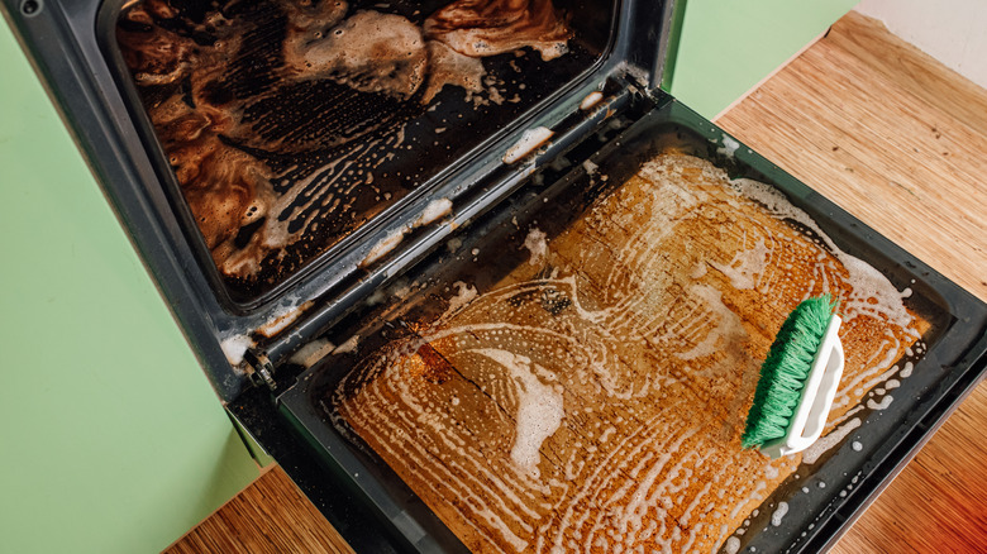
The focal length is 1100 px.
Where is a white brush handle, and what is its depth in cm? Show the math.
Location: (814, 396)
Endpoints: (787, 454), (842, 320)
Size in pixels = sqrt((842 - 787)**2 + (454 - 320)**2) = 145 px
Actual size ~ 11.9 cm
Depth = focal length * actual size / size in pixels = 1100 * 11.9 / 145 = 90.3 cm
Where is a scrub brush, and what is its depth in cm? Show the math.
Location: (797, 381)
Endpoints: (771, 457), (828, 295)
Size in pixels = sqrt((828 - 771)**2 + (457 - 295)**2) = 172 px
Actual size ~ 14.2 cm
Depth = focal length * actual size / size in pixels = 1100 * 14.2 / 172 = 90.8 cm
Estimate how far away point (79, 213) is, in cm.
71.0
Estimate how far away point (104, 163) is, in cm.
72.5
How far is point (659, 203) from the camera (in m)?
1.057
